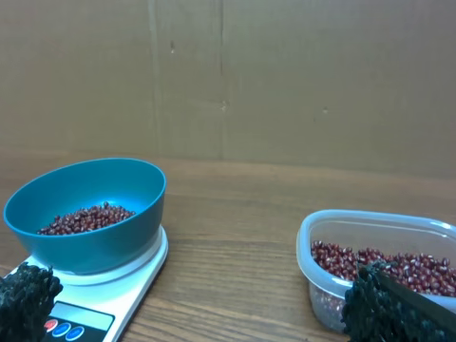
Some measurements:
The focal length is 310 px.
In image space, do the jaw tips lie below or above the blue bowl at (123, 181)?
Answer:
Below.
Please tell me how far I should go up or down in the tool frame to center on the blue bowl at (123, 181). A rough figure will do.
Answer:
Down by 11 centimetres.
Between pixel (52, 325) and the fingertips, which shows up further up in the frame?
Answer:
The fingertips.
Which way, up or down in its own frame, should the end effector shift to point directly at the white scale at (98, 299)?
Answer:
Down.
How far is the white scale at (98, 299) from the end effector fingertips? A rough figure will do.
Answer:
Approximately 25 centimetres.
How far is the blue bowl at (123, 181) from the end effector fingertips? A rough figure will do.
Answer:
Approximately 33 centimetres.
